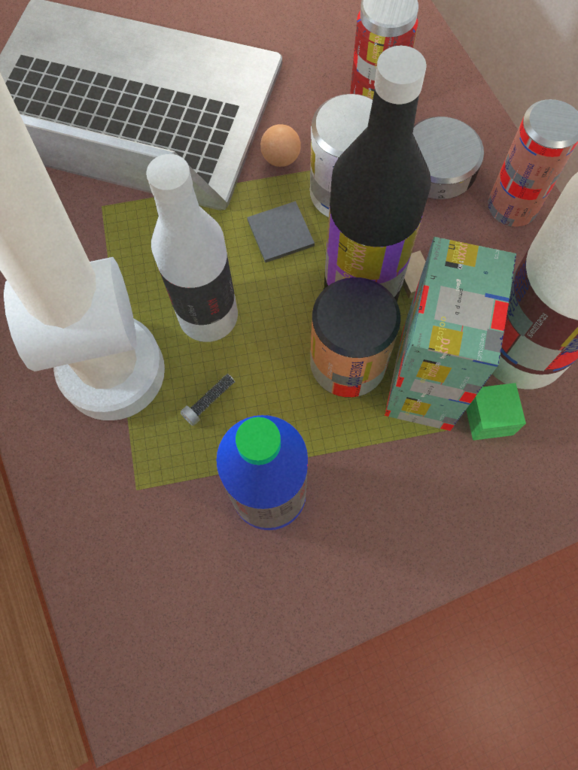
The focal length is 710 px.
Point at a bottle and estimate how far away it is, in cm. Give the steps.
Position in the image: (264, 471)
Opposite edges: (218, 472), (306, 472)
Apparent size = 306 - 218 = 88 px
Real size ~ 6.4 cm
Depth = focal length * real size / apparent size = 710 * 6.4 / 88 = 51.6 cm
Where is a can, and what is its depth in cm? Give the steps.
Position in the image: (449, 155)
Opposite edges: (443, 117), (460, 194)
Apparent size = sqrt((460 - 443)**2 + (194 - 117)**2) = 79 px
Real size ~ 8.4 cm
Depth = focal length * real size / apparent size = 710 * 8.4 / 79 = 75.5 cm
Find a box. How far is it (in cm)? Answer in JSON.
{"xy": [451, 333], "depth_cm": 51.2}
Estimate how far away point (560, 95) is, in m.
1.004
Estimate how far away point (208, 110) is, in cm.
78.0
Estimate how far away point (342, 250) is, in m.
0.589
